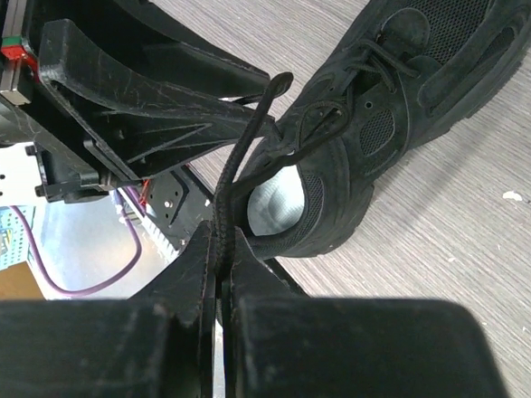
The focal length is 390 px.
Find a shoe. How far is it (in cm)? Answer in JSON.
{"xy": [428, 54], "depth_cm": 22.2}
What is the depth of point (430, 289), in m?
0.309
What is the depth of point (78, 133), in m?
0.173
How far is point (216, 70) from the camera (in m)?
0.200
